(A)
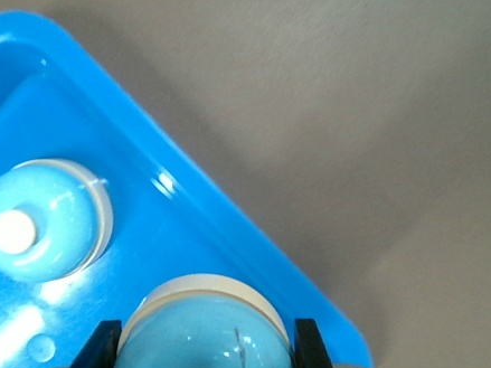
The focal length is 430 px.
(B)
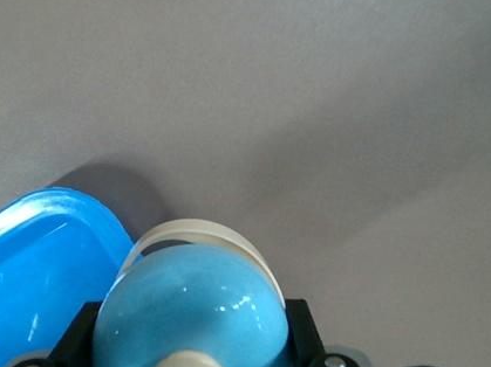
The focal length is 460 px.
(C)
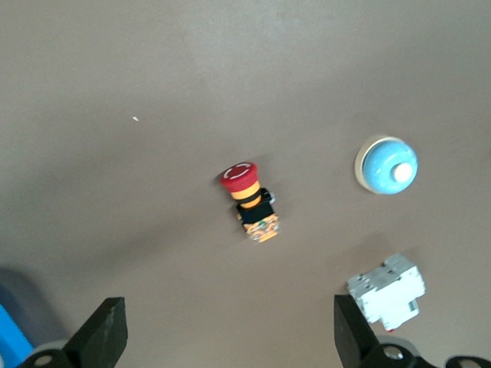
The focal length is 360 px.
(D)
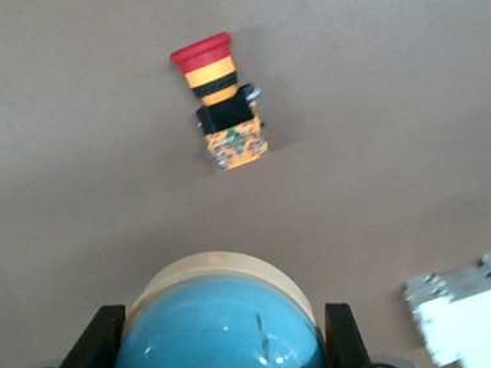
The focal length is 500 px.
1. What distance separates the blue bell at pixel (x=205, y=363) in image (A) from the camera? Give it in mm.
About 119mm
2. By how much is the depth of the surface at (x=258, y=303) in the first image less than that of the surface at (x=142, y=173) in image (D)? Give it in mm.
187mm
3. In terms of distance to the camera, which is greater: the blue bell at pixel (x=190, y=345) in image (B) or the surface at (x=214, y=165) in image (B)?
The surface at (x=214, y=165) in image (B)
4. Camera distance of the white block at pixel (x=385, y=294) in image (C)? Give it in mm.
About 407mm
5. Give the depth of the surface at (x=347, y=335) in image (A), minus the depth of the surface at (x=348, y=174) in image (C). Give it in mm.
-186mm
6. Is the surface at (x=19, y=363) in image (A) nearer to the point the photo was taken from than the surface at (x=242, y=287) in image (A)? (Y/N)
N
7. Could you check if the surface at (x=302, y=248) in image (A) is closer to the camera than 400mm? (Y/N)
Y
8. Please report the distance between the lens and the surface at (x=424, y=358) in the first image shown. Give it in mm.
About 240mm
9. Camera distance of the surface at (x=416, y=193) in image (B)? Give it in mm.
About 251mm
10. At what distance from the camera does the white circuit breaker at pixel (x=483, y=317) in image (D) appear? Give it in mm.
About 301mm
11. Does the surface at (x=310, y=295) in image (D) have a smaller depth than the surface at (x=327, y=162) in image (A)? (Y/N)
N
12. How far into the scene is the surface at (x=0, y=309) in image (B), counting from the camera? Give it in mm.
About 259mm
